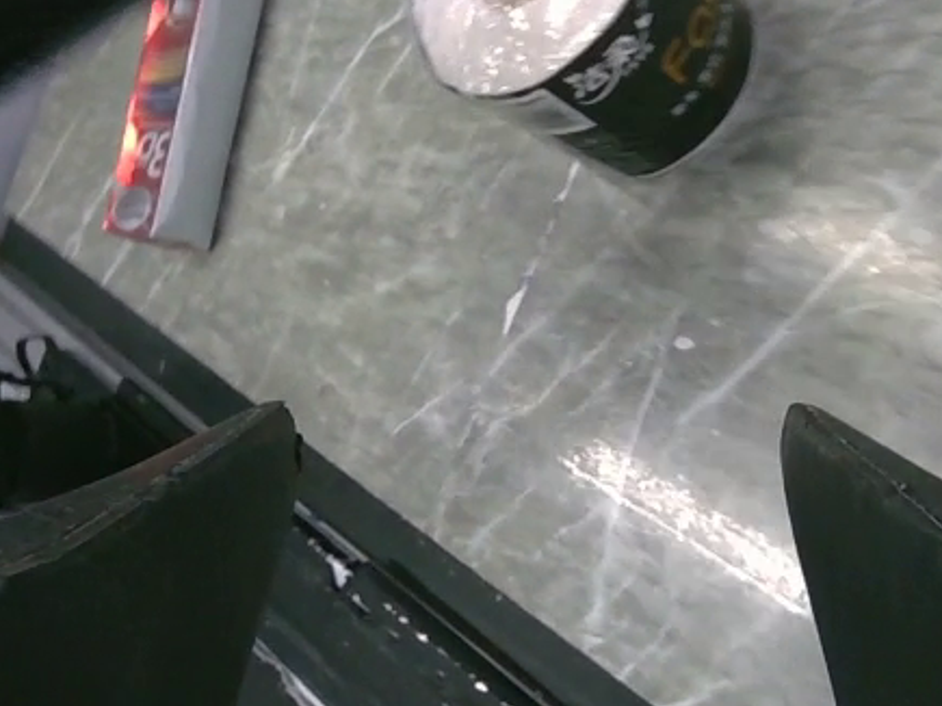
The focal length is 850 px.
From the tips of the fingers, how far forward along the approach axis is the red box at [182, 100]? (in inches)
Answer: 13.0in
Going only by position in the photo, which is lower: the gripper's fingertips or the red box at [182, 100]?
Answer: The gripper's fingertips
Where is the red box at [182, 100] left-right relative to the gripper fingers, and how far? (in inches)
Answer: Left 8.7in
